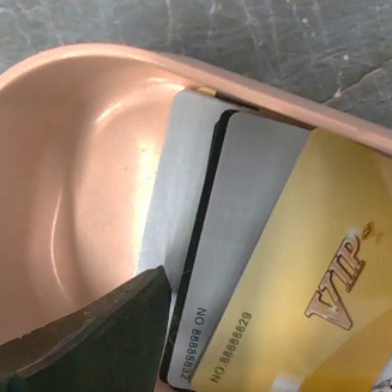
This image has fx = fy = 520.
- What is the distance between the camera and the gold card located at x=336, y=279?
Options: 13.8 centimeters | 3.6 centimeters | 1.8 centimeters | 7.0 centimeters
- 13.8 centimeters
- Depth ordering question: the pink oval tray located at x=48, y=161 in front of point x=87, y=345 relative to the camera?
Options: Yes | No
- No
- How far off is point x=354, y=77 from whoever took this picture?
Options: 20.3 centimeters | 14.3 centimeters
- 14.3 centimeters
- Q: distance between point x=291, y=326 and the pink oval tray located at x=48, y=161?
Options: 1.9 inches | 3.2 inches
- 3.2 inches
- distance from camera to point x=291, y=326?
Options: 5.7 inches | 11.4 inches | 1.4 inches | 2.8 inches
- 5.7 inches
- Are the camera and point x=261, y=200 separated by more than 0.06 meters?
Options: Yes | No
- Yes
